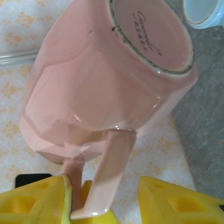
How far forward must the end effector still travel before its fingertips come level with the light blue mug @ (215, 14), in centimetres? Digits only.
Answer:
24.0
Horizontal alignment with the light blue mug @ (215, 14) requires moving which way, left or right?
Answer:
right
